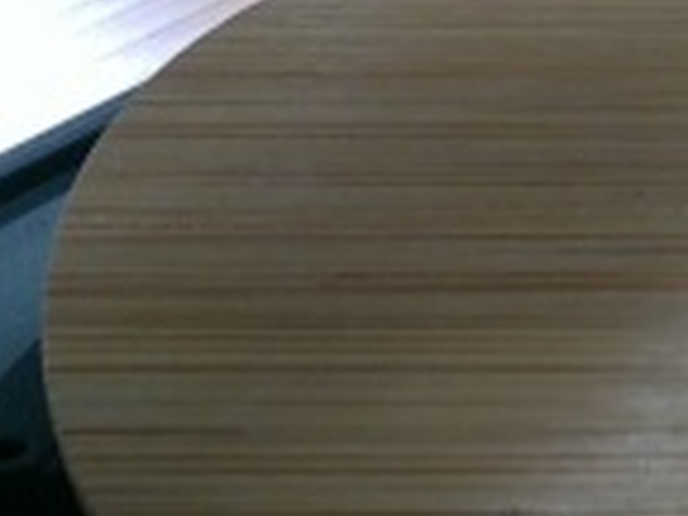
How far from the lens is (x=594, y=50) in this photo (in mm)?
91

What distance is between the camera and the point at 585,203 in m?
0.08

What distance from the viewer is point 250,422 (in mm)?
68

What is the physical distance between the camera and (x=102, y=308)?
0.07 metres

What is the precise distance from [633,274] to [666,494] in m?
0.02

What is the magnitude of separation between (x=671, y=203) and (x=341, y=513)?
0.04m

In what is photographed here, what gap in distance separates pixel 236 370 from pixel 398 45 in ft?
0.12

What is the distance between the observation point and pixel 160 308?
0.246 ft

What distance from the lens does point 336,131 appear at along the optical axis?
0.09m

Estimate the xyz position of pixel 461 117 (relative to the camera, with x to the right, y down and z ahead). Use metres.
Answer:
(0.010, -0.012, 0.086)

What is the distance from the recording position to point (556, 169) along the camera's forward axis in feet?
0.27

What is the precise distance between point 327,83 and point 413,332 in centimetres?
2.7

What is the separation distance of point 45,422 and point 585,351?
40 mm

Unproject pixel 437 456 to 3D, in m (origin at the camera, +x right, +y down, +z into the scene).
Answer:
(0.006, 0.012, 0.065)

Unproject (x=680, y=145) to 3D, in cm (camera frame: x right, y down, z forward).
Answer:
(2.7, -0.9, 8.2)

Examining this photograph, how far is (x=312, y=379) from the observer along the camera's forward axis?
7.0 cm

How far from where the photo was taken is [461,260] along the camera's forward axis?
7.5 cm
